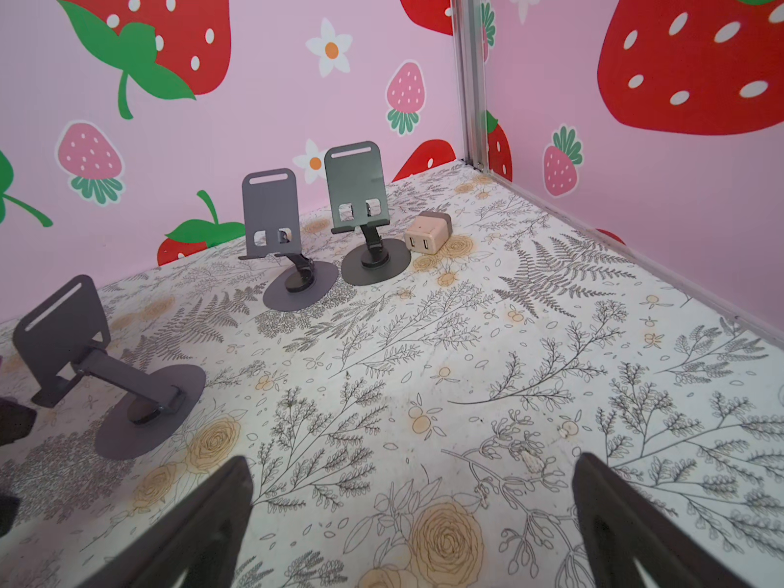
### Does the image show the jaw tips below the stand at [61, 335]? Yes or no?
yes

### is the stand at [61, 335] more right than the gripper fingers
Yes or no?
no

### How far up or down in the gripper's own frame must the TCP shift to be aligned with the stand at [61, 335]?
down: 1.7 inches

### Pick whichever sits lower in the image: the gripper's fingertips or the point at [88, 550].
the point at [88, 550]

